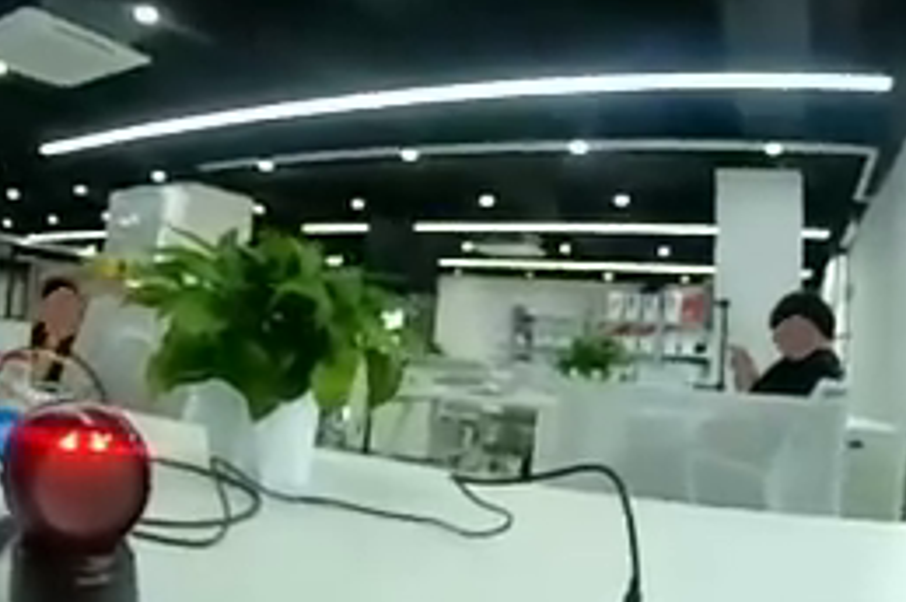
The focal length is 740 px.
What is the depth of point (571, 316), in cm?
489.6
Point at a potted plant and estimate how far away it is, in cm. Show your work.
Position in the image: (274, 323)
Endpoints: (169, 248), (335, 408)
Span in pixels = sqrt((335 - 169)**2 + (408 - 248)**2) = 231 px
True span ~ 28.4 cm
Depth = focal length * true span / span in pixels = 740 * 28.4 / 231 = 91.0 cm
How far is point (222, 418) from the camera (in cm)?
88.9
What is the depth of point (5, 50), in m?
3.79
